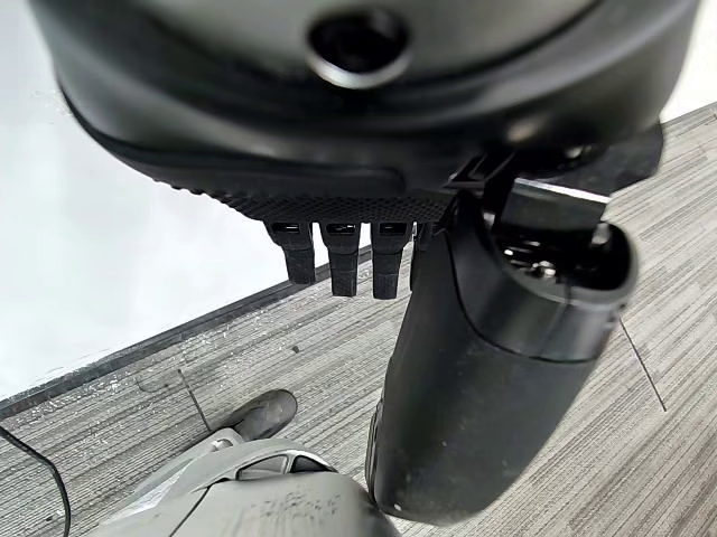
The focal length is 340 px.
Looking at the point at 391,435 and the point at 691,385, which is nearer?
the point at 391,435

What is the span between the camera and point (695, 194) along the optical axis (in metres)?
1.04

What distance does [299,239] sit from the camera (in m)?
0.13

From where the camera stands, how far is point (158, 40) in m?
0.04

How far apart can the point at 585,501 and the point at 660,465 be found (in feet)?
0.79

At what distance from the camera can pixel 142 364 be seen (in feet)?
1.67

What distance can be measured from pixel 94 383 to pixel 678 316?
1.27 metres

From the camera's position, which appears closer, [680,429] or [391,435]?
[391,435]

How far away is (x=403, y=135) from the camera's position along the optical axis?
50 millimetres

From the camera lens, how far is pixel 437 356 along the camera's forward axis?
67 mm

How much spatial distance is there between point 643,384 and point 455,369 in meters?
1.00

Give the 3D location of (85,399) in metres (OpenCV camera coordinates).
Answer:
(-0.408, 0.167, 0.479)

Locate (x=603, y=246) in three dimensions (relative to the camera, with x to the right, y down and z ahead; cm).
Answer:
(3.7, -0.6, 5.6)

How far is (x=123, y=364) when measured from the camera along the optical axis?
50.1 cm

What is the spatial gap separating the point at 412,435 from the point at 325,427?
0.54 m

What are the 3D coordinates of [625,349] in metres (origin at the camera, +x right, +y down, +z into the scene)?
(0.598, 0.162, 0.812)

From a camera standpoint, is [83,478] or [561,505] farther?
[561,505]

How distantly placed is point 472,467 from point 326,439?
553mm

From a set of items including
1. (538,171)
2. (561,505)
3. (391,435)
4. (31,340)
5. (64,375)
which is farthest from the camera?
(561,505)

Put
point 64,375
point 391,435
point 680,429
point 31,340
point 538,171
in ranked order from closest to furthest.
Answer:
1. point 538,171
2. point 391,435
3. point 31,340
4. point 64,375
5. point 680,429

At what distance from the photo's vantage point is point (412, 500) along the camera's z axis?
3.14 inches

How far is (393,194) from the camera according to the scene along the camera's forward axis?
6.3cm

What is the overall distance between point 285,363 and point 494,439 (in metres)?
0.54
